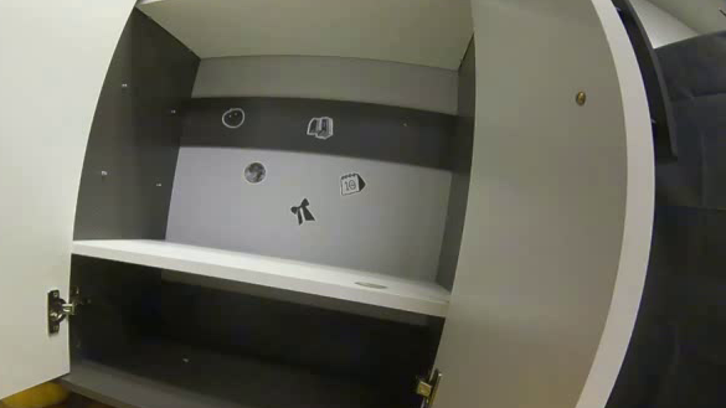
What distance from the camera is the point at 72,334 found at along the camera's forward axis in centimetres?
41.5

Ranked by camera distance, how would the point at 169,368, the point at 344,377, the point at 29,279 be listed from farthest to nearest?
the point at 344,377, the point at 169,368, the point at 29,279

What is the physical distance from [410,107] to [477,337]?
19.91 inches

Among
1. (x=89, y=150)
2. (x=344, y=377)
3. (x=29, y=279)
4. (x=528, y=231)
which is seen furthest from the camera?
(x=344, y=377)

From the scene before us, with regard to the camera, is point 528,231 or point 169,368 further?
point 169,368

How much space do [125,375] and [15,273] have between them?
255mm

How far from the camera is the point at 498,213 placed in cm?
29.8

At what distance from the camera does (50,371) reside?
35.8 cm

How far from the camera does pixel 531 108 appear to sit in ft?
0.804

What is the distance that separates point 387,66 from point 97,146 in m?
0.509

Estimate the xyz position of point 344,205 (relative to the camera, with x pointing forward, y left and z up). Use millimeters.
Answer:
(665, 31, -2)

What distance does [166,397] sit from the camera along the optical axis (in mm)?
425

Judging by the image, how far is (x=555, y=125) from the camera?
0.208m

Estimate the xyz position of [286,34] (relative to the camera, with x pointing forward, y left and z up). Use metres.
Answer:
(0.637, 0.113, 0.350)

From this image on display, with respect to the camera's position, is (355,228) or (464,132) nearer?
(464,132)

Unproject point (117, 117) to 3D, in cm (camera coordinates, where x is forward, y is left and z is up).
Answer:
(49.7, 34.4, 17.0)

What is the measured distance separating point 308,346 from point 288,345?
36mm

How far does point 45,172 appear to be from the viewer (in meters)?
0.362

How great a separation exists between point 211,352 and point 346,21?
0.688m

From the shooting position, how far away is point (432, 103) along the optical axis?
2.252 ft

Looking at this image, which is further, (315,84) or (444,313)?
(315,84)

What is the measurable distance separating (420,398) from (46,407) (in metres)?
0.656

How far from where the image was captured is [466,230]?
385 mm
